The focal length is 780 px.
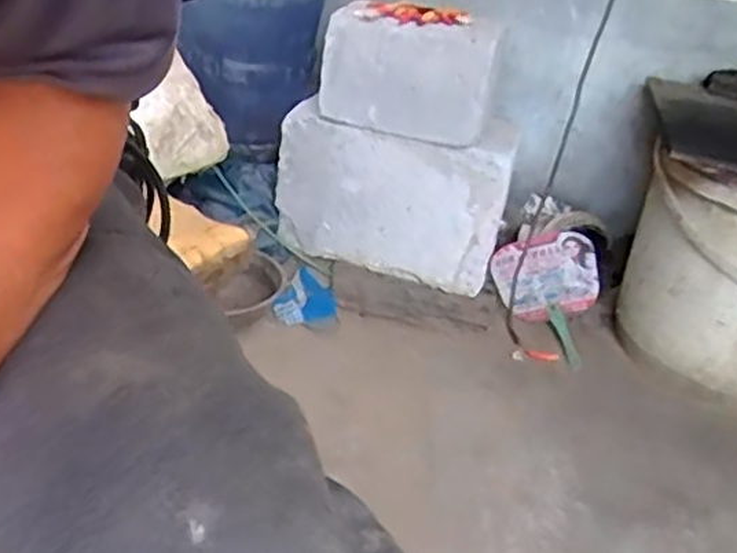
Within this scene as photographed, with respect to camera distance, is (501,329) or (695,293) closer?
(695,293)

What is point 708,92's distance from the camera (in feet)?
3.412

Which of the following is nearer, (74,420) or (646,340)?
(74,420)

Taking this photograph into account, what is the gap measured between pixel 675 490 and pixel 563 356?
9.90 inches

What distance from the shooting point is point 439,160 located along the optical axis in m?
1.111

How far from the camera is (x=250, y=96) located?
1202mm

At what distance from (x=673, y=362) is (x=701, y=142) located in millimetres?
298

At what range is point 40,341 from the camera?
22.0cm

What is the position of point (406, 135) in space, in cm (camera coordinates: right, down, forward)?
(5.3, -19.8, 110.0)

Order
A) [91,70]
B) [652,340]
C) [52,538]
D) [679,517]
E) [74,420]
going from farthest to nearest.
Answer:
[652,340] → [679,517] → [91,70] → [74,420] → [52,538]

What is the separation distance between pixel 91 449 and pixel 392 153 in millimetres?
978

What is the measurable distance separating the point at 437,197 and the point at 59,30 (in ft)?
3.109

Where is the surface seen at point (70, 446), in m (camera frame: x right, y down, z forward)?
(-0.071, 0.040, 0.182)

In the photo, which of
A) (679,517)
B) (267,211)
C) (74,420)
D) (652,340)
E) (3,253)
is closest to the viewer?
(74,420)

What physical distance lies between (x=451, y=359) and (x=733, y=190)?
0.413 meters

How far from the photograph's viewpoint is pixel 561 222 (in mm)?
1281

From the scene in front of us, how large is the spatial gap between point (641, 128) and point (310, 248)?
0.520 meters

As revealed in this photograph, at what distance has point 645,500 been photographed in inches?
35.26

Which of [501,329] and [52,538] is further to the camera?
[501,329]

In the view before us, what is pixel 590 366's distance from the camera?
3.589ft

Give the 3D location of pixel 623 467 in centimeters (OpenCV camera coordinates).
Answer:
(29.8, 22.3, 93.1)

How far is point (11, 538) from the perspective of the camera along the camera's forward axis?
16.1 cm

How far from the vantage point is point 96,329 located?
222 mm
